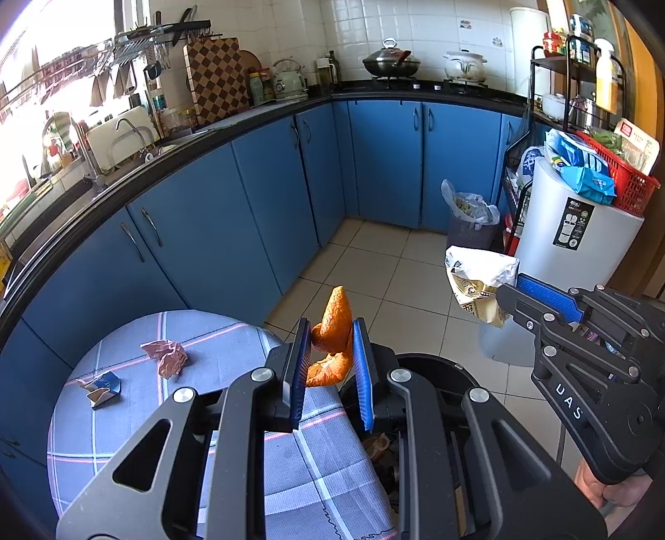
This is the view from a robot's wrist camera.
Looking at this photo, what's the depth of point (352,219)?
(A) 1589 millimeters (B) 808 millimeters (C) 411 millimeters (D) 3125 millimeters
(A)
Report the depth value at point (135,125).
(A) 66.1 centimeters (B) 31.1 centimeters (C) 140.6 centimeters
(A)
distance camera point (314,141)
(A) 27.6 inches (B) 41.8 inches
(B)
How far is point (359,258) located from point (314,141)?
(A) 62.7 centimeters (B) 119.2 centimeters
(A)
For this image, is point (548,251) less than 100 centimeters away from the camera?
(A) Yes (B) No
(A)
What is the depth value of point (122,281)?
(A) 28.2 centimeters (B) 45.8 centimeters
(B)
